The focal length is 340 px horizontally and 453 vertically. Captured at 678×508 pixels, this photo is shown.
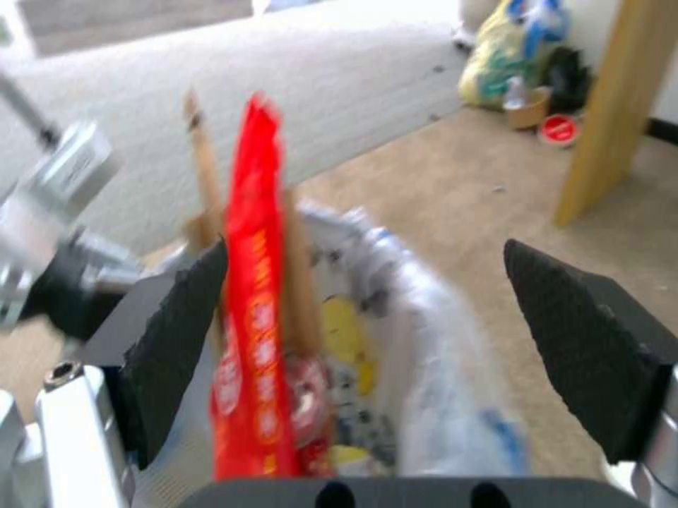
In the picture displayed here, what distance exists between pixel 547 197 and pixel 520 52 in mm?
526

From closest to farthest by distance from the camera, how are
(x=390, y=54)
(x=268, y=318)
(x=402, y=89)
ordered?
1. (x=268, y=318)
2. (x=402, y=89)
3. (x=390, y=54)

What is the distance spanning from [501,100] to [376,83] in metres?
0.583

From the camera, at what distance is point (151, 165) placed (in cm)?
118.0

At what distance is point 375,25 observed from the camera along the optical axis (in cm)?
249.8

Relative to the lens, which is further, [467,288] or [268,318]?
[467,288]

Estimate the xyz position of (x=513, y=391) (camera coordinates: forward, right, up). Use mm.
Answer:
(584, 297, -179)

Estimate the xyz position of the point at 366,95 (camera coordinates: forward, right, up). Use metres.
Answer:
(1.564, 0.117, 0.537)

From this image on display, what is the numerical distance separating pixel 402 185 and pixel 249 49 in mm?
1563

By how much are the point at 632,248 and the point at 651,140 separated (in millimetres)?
582

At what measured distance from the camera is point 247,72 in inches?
72.19

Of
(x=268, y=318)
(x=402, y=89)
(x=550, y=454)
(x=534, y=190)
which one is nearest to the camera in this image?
(x=268, y=318)

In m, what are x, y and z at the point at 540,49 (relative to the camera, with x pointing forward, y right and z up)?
(1.219, 0.717, 0.547)

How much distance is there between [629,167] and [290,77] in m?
1.435

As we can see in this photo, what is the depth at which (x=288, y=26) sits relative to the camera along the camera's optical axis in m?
2.589

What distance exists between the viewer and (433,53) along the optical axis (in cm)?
197.7

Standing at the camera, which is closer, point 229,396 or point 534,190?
point 229,396

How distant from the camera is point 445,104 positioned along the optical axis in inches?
57.65

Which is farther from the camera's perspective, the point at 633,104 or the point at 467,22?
the point at 467,22

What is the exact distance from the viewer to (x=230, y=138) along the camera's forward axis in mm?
1290

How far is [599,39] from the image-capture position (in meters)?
1.199

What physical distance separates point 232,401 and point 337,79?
1.702 metres

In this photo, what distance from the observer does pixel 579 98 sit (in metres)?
1.194
